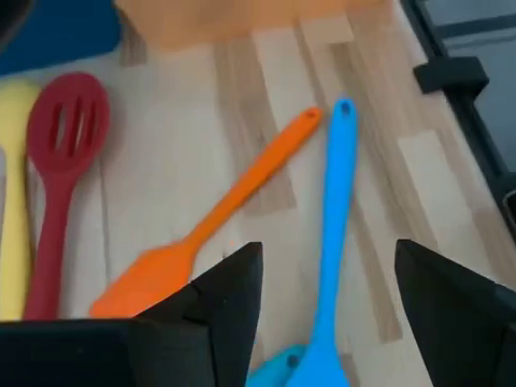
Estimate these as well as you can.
What's the camera depth reading for the red slotted spoon at pixel column 58, row 161? Use inches. A rough figure will do.
9 in.
How far across, left or right, is the yellow spoon at pixel column 10, row 194 from the jaws? Use inches. A rough figure will do.
Left 8 in.
How far does the hand have to reach forward to get level with the orange spatula at pixel column 209, row 230? Use inches. A rough figure will do.
5 in.
How far into the scene is the yellow spoon at pixel column 10, row 194, counting from the camera? Use inches. A rough figure will do.
9 in.
If the gripper were to line up with the orange spatula at pixel column 209, row 230, would it shift left or right?
Left.
How far ahead of the fingertips is the blue spatula at pixel column 331, row 230, measured along the gripper's pointing direction? Use inches. A rough figure will do.
4 in.
